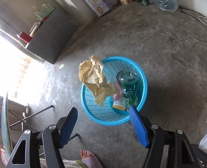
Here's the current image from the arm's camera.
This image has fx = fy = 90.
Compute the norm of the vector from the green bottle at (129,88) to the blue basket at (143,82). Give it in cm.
Roughly 5.5 centimeters
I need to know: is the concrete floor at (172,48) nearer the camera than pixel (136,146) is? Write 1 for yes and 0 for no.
0
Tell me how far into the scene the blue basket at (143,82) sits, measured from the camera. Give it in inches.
Roughly 10.8 inches
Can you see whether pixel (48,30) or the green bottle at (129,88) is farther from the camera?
Pixel (48,30)
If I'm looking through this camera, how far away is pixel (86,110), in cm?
Roughly 33.6 centimeters
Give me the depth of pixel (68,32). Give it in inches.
Roughly 37.8 inches
